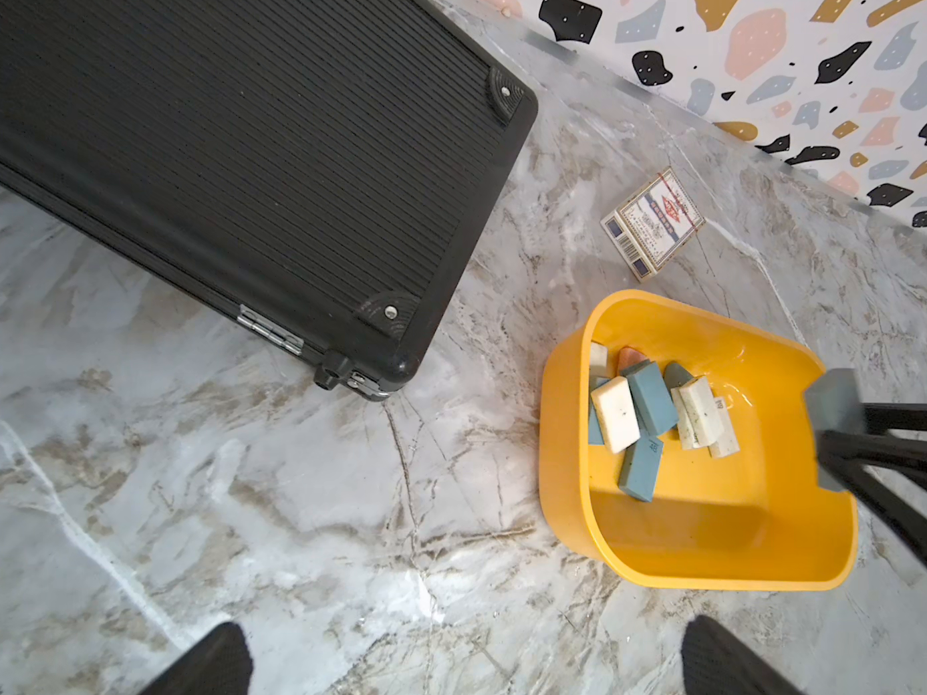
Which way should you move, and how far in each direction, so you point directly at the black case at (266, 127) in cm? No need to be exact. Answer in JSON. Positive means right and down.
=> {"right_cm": -9, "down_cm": -9}
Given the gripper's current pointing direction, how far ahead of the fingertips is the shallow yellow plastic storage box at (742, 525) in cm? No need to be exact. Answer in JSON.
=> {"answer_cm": 21}
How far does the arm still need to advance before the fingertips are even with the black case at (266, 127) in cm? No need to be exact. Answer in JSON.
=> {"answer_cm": 18}
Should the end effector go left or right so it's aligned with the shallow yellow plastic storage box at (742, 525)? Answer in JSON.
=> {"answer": "right"}
